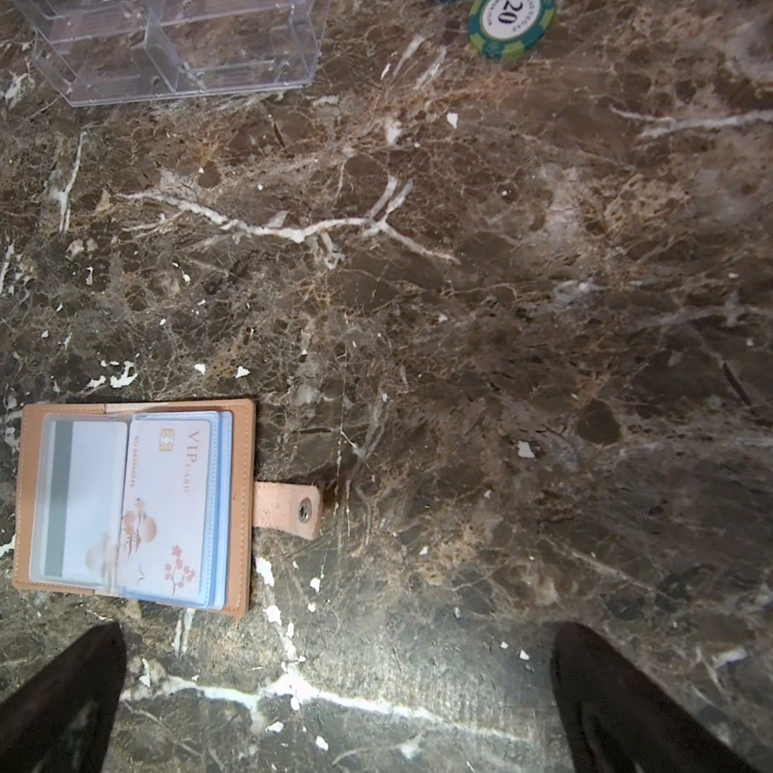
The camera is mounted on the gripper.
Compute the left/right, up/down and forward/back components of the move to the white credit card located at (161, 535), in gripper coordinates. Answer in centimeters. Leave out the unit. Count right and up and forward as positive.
[-9.1, -7.9, 11.8]
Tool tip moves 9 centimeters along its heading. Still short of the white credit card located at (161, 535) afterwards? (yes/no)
Yes
